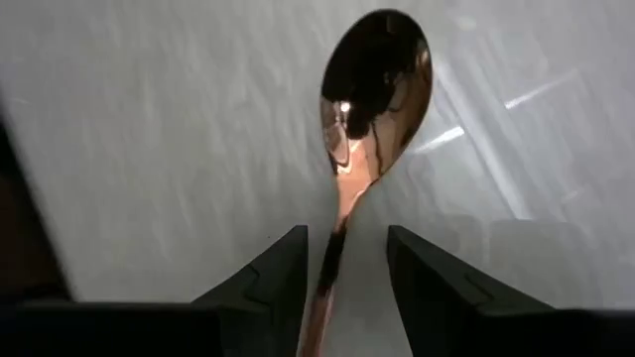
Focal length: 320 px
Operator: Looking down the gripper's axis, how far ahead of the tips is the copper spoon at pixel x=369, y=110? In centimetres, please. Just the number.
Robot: 0.6
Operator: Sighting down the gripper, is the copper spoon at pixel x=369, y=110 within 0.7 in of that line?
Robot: No.
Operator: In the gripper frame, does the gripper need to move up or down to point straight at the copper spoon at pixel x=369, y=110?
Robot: up
